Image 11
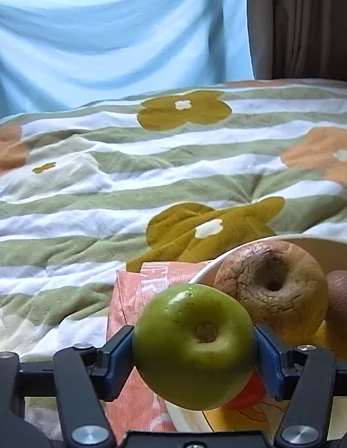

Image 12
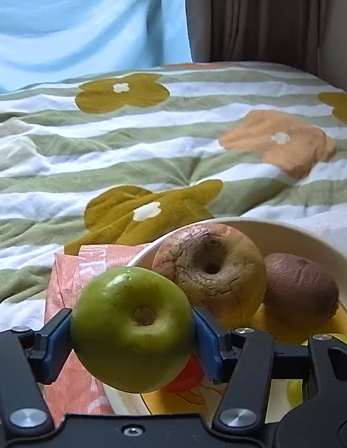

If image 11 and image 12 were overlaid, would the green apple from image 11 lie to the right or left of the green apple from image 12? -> right
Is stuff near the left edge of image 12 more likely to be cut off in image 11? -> no
